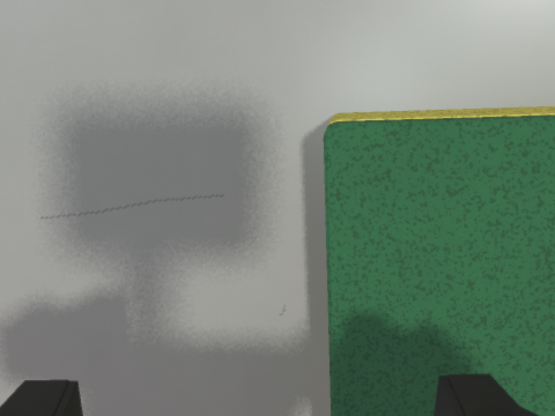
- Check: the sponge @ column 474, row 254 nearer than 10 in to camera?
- Yes.
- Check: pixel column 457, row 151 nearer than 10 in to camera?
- Yes.
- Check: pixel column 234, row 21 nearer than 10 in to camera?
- Yes.
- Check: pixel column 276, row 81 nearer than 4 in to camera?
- No.
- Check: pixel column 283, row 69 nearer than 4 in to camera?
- No.
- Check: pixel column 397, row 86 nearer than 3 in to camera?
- No.
